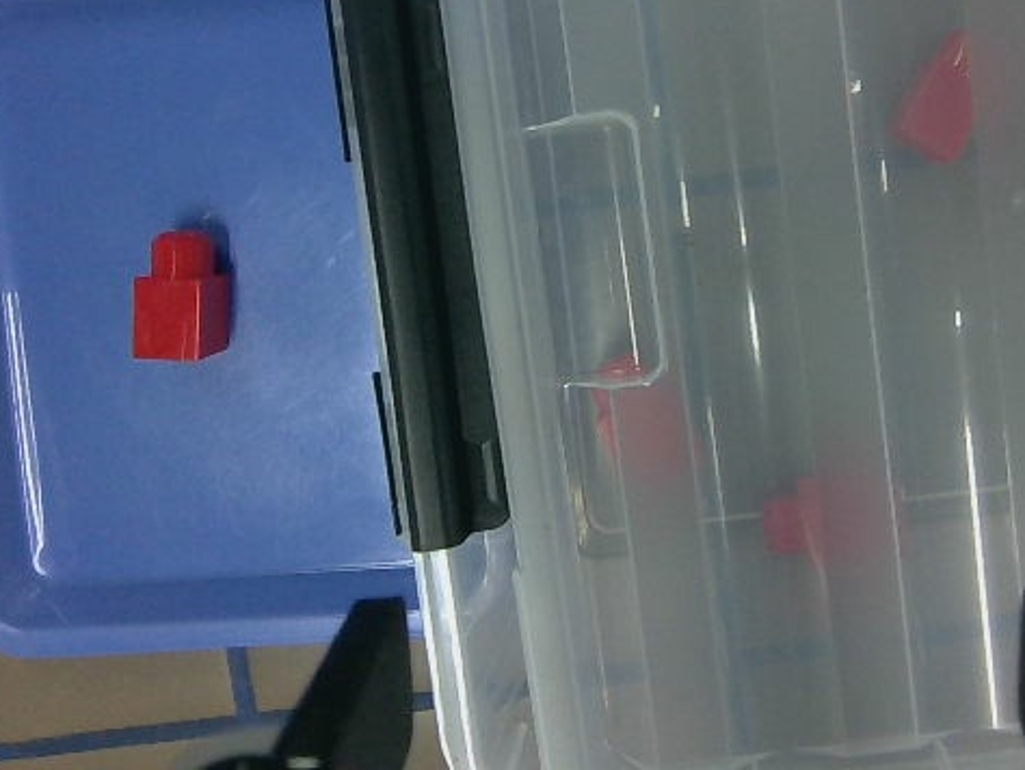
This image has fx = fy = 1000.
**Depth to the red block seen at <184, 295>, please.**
About 45.0 centimeters.

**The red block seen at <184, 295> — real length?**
About 5.8 centimeters.

